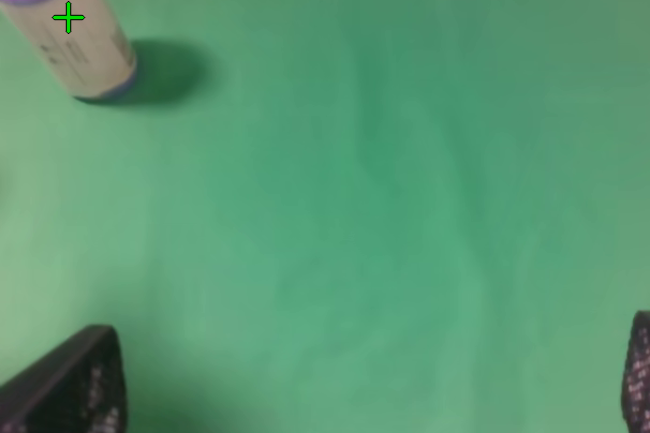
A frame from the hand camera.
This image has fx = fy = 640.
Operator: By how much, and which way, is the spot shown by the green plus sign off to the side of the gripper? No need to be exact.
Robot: My estimate is 18 cm left.
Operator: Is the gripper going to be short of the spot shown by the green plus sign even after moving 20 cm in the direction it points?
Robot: yes
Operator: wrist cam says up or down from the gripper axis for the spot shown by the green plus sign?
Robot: Nudge it up.
